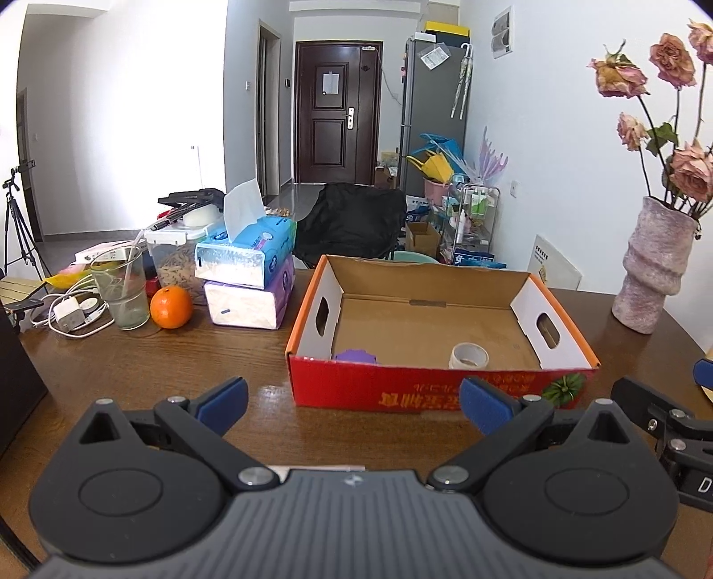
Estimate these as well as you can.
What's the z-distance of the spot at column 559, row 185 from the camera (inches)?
46.7 inches

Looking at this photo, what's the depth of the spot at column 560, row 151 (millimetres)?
1142 millimetres

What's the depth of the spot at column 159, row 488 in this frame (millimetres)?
48 millimetres

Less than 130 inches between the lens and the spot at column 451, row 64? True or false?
true

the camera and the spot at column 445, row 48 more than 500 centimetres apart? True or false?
false

